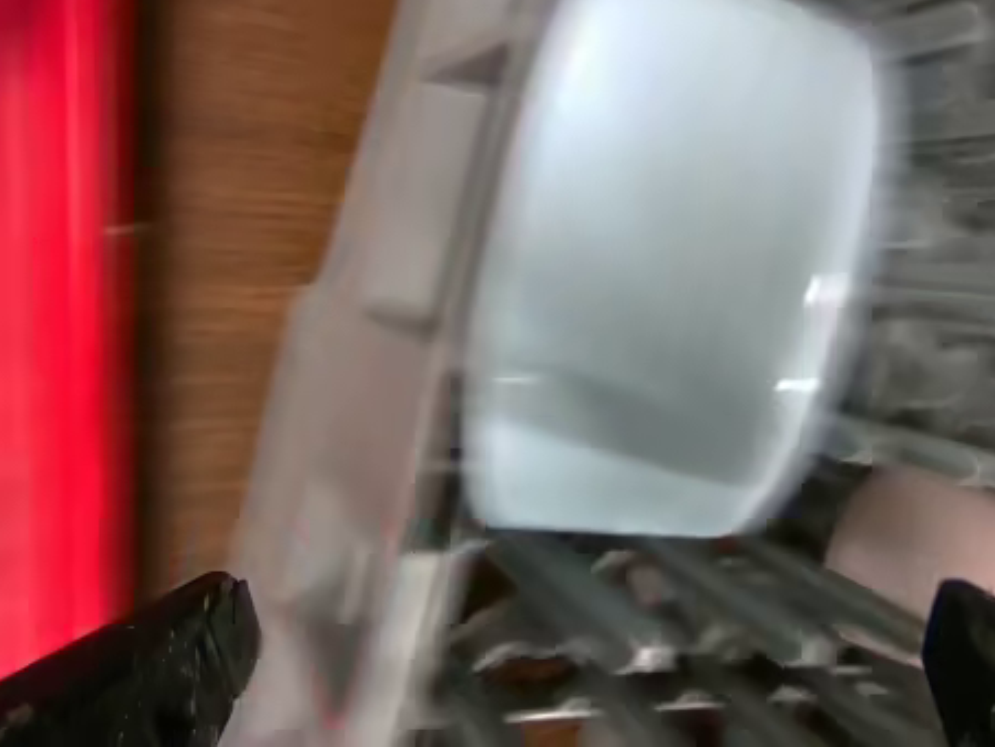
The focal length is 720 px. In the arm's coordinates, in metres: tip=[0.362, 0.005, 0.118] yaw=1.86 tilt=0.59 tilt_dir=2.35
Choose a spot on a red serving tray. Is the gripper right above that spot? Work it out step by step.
Red serving tray: at (7, 238)
Where the gripper would land: (487, 524)
Error right in the picture ~ -0.075 m
Error up in the picture ~ 0.048 m
Picture right, in the arm's axes = (cos(yaw), sin(yaw)) = (cos(1.86), sin(1.86)) = (-0.285, 0.958)
Picture up, in the arm's axes = (-sin(yaw), cos(yaw)) = (-0.958, -0.285)
Move = error right * picture right + error up * picture up = -0.075 * (-0.285, 0.958) + 0.048 * (-0.958, -0.285) = (-0.025, -0.086) m
New position = tip + move = (0.362, 0.005) + (-0.025, -0.086) = (0.337, -0.081) m
Length of the move = sqrt((-0.025)**2 + (-0.086)**2) = 0.090 m
Lined up (within 0.02 m)? 0.090 >= 0.02, so no
